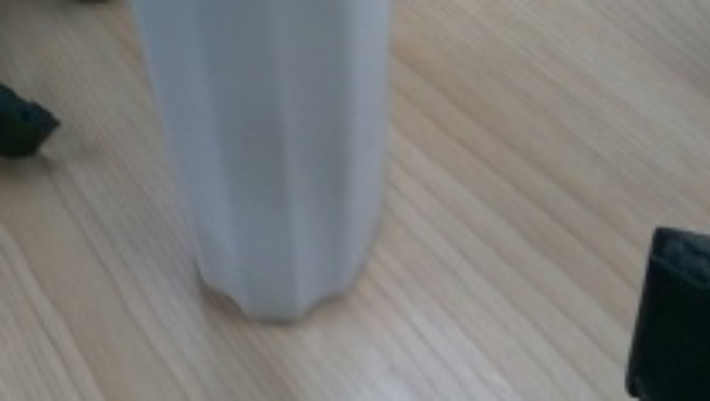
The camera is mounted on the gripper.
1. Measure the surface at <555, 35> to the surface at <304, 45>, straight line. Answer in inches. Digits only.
6.3
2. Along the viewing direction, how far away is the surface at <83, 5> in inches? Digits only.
11.1
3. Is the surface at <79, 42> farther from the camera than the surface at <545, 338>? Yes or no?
Yes
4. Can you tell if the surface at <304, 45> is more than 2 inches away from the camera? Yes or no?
Yes
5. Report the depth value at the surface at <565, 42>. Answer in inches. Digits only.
10.5
